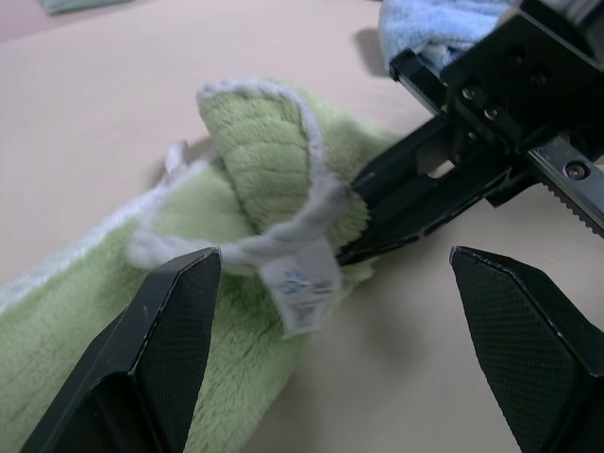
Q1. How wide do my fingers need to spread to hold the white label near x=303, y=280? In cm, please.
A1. 2.5 cm.

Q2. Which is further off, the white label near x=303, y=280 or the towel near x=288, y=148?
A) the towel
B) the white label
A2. A

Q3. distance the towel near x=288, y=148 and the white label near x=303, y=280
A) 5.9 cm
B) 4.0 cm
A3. A

